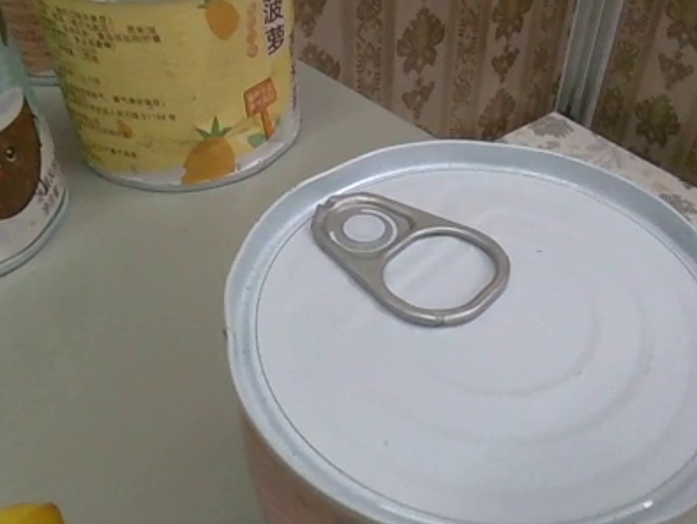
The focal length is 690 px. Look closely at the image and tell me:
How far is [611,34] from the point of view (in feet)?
2.869

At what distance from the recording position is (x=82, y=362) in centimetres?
16.7

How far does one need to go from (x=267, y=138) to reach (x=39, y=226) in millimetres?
71

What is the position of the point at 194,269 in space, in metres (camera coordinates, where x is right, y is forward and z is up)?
(-0.042, 0.191, -0.002)

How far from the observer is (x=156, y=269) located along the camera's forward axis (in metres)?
0.192

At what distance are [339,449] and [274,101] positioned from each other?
0.516 ft

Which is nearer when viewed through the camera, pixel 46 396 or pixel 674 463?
pixel 674 463

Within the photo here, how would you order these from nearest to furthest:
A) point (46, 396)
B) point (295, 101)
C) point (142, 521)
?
point (142, 521) → point (46, 396) → point (295, 101)

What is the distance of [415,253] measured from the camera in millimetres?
102

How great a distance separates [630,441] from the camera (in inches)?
3.11

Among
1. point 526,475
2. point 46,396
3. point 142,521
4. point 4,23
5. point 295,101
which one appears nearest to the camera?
point 526,475

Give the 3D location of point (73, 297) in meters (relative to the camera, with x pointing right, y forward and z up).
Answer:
(-0.071, 0.184, -0.009)

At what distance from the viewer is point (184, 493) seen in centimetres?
14.2

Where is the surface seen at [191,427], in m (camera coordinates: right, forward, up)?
(-0.034, 0.153, -0.037)

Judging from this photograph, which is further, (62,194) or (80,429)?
(62,194)

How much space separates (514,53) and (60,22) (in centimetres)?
72.9

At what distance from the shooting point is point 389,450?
78 mm

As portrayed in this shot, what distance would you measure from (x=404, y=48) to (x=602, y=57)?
334 mm

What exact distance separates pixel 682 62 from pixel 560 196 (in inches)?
32.48

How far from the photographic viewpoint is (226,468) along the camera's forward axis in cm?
14.6

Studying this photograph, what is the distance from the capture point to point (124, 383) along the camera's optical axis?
0.534ft

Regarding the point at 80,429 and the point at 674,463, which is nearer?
the point at 674,463

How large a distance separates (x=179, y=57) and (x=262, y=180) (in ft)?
0.156
